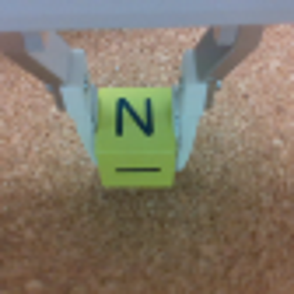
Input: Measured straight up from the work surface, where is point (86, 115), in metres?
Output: 0.05m
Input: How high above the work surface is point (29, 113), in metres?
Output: 0.00m
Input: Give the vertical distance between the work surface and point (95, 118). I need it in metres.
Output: 0.04m
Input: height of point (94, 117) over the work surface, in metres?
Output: 0.04m
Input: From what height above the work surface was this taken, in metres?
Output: 0.18m
